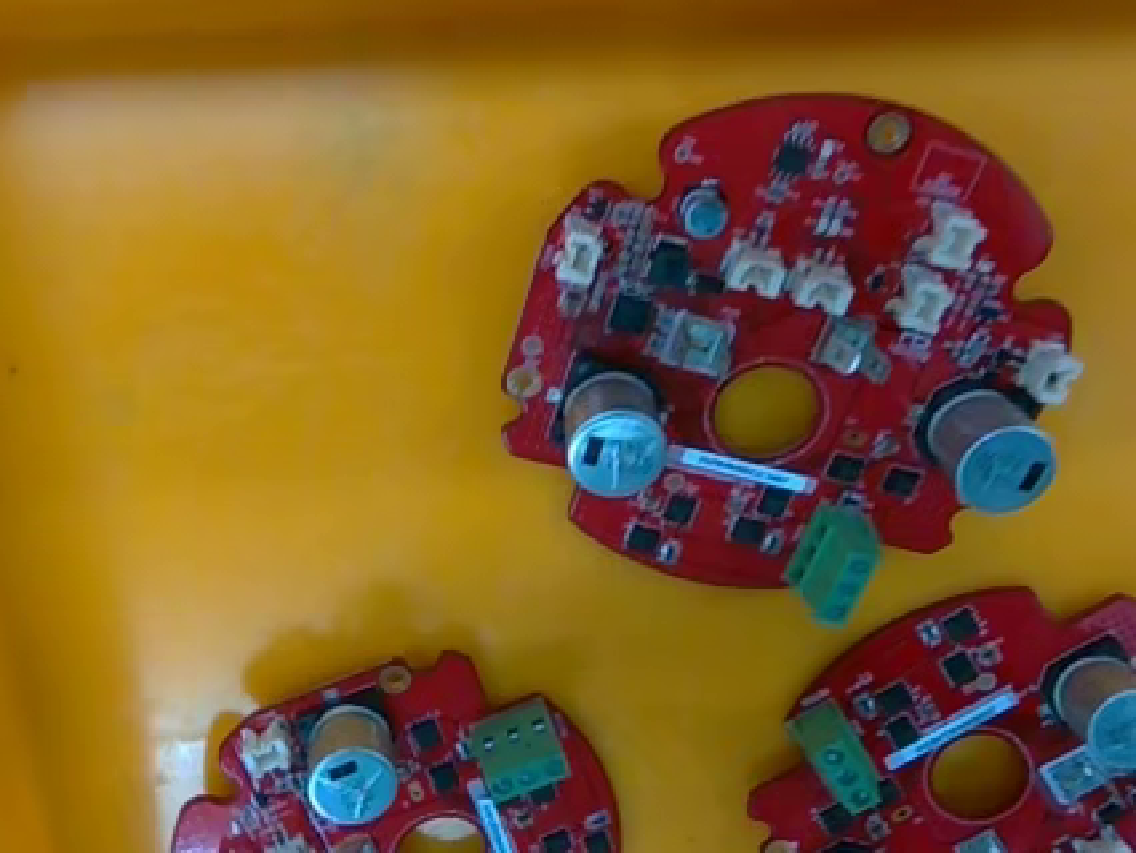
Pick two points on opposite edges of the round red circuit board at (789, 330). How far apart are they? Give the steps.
True size ≈ 8.9 cm
Opposite edges: (683, 574), (889, 105)
Size in pixels = √((889 − 683)² + (574 − 105)²) = 512 px
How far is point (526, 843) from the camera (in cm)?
21.5
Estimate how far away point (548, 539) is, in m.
0.197
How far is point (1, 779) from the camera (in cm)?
20.4
